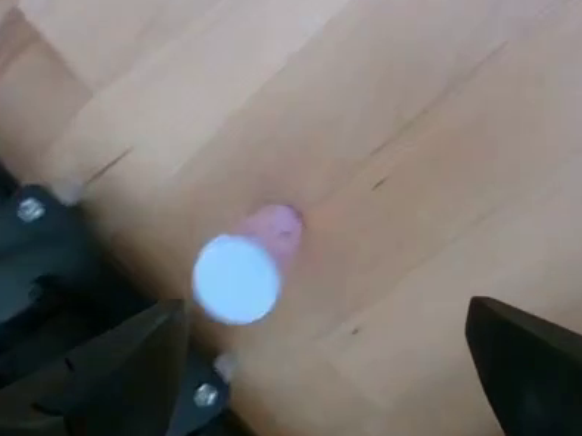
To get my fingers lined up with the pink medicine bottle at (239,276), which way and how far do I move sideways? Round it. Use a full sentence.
Relative to the jaws, the side-to-side position of the pink medicine bottle at (239,276) is 2cm to the left.
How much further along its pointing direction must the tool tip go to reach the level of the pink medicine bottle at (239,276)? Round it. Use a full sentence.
In the gripper's forward direction, the gap from the tips to the pink medicine bottle at (239,276) measures 3cm.
